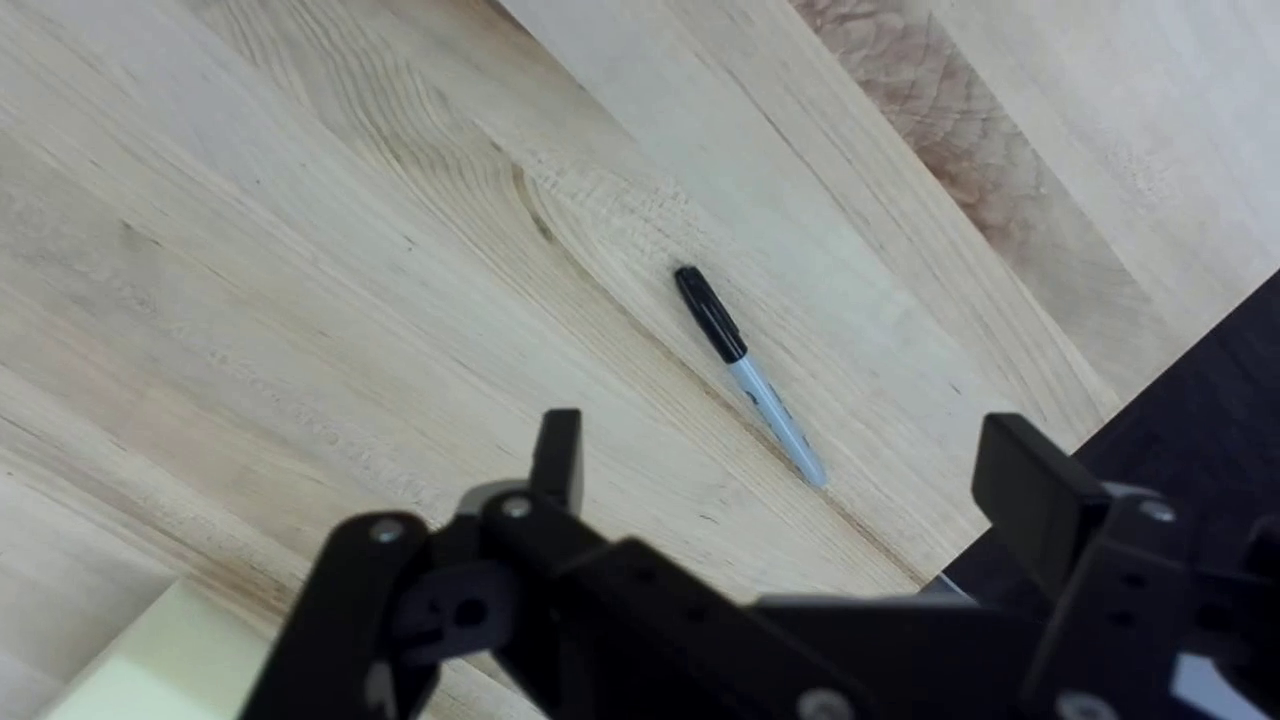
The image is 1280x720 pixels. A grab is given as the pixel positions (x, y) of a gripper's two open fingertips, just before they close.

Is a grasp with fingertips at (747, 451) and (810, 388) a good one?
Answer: Yes

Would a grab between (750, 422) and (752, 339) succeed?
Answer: No

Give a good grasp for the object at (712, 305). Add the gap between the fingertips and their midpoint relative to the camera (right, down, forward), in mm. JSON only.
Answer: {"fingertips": [[722, 401], [780, 362]], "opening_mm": 34, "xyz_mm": [52, 10, 356]}

